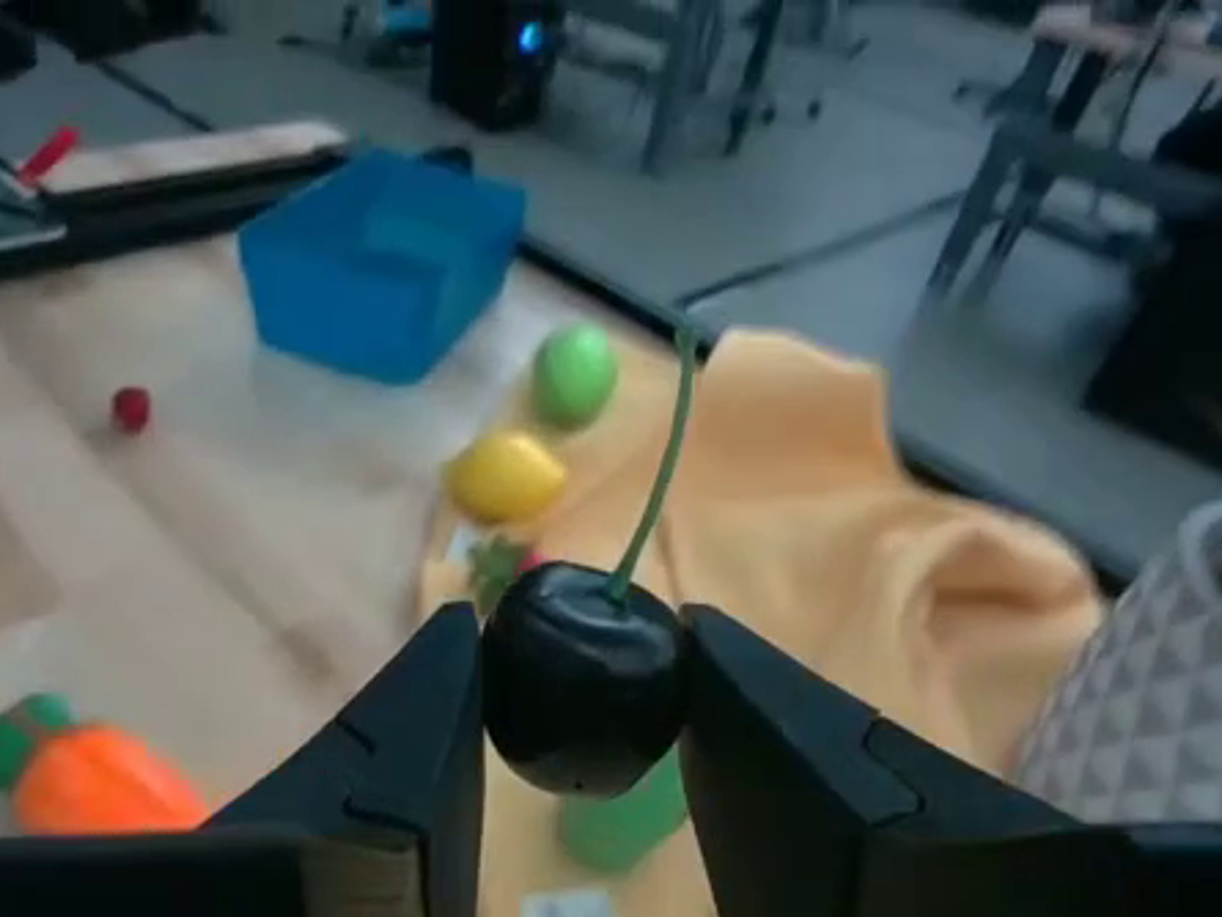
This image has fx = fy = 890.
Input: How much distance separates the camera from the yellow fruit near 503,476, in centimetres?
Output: About 42.6 cm.
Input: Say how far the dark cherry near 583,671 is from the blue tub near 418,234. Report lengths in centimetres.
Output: Roughly 61.3 cm in a straight line.
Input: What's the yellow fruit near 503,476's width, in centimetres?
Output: Looks like 4.8 cm.
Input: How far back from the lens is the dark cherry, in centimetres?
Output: About 9.4 cm.
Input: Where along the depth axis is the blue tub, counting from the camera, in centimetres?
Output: About 66.5 cm from the camera.
